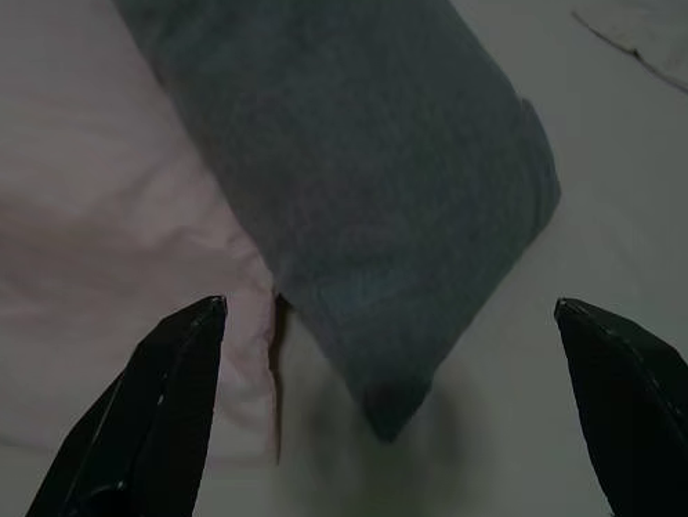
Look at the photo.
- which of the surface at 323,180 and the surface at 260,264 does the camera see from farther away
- The surface at 260,264
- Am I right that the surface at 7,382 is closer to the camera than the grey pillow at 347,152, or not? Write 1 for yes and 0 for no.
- 0
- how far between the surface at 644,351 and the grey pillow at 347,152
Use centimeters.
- 19.6 cm
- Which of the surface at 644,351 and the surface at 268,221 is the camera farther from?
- The surface at 268,221
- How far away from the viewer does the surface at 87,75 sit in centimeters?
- 33.0 cm
